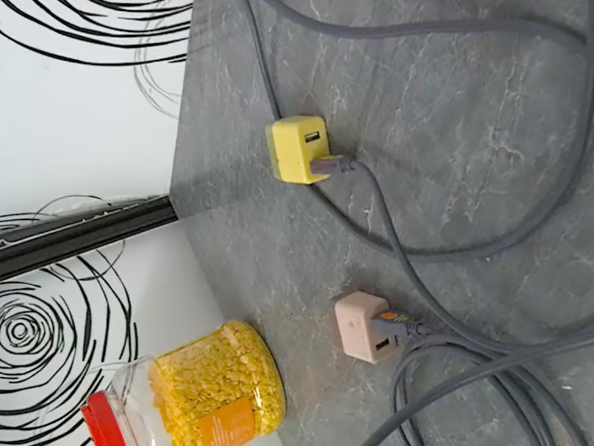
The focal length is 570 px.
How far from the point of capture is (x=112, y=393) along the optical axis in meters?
0.60

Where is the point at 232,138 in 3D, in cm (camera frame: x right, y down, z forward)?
(-6.2, -7.2, 55.7)

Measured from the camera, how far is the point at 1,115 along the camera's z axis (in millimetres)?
623

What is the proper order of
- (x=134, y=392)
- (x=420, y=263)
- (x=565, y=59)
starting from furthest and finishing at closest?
(x=134, y=392), (x=420, y=263), (x=565, y=59)

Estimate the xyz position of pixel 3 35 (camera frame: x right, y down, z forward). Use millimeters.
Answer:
(-267, -155, 546)

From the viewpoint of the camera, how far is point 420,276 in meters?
0.36

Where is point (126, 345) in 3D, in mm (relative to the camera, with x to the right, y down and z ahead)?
(-237, 163, 784)

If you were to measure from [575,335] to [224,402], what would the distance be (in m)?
0.42

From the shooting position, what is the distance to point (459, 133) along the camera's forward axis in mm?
295

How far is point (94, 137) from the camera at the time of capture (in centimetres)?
72.1

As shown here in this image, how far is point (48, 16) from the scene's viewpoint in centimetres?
55.2

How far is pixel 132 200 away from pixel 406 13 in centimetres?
65.3

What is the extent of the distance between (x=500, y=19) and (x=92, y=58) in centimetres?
47.6

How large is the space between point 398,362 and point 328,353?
4.42 inches

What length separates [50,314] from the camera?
779 mm

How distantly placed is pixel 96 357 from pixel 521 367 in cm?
62.4

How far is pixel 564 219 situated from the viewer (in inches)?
9.88

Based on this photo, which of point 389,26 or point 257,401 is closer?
point 389,26

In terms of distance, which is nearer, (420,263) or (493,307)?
(493,307)

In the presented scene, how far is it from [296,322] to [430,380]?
0.20m

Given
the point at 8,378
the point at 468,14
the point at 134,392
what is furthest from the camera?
the point at 8,378

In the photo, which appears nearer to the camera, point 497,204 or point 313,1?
point 497,204

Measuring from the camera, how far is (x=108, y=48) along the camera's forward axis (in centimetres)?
61.0
